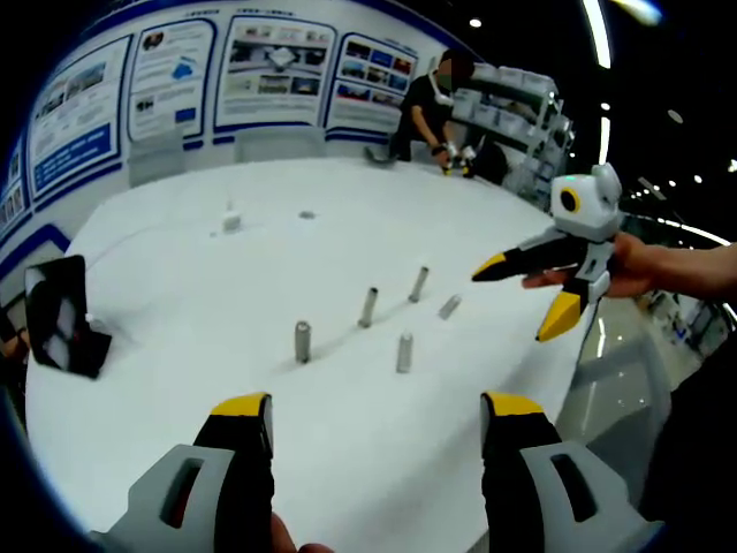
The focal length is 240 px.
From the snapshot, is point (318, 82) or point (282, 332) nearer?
point (282, 332)

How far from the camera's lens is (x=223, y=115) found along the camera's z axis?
51.46 inches

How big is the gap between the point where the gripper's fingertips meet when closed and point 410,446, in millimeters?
131

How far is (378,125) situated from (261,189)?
7.154ft

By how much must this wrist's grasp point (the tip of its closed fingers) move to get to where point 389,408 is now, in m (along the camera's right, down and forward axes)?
(0.014, 0.070, 0.110)

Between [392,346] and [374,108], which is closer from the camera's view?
[392,346]

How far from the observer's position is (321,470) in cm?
16.3

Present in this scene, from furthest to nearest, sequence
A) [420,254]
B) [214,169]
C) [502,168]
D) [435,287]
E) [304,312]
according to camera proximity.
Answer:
[502,168] > [214,169] > [420,254] > [435,287] > [304,312]

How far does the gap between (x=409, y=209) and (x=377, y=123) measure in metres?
2.127

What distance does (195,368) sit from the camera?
202 millimetres

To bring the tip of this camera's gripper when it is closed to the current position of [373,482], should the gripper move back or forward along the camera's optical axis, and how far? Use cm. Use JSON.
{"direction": "forward", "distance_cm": 4.6}

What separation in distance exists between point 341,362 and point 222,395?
13.5 centimetres

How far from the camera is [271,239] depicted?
0.416 metres

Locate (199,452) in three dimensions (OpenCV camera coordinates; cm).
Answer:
(-5.6, 5.6, 5.0)

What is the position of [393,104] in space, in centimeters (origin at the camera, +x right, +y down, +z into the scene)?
(22.2, -191.5, 212.1)

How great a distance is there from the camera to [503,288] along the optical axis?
0.448 meters

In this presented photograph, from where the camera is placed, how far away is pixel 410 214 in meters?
0.632

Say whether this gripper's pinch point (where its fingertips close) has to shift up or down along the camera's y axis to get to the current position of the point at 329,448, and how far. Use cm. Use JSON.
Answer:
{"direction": "down", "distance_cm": 9.1}

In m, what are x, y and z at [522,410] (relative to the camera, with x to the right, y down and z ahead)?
(0.061, 0.052, 0.076)

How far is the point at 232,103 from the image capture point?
1.275 m

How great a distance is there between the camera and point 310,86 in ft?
5.105

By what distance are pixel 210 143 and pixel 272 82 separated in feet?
2.289

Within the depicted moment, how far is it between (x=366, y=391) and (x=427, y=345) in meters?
0.106

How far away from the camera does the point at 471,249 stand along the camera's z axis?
552 millimetres

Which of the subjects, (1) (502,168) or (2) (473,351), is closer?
(2) (473,351)

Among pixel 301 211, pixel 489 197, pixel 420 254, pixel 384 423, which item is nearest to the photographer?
pixel 384 423

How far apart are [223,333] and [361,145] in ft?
8.305
